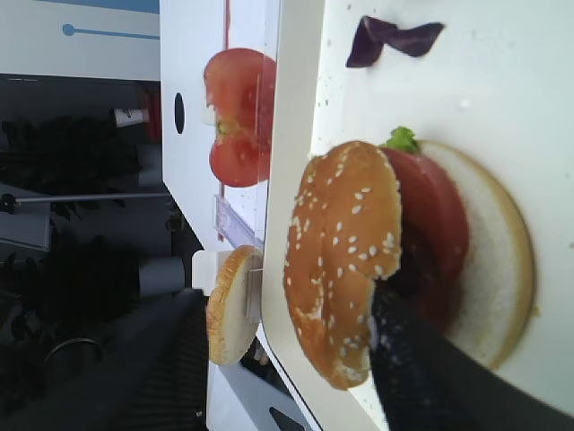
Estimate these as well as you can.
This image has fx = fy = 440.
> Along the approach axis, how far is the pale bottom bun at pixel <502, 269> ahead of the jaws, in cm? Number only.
2.7
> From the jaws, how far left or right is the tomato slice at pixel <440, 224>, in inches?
right by 2.1
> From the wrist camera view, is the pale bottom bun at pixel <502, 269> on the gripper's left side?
no
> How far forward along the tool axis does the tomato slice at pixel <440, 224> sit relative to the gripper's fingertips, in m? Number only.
0.041
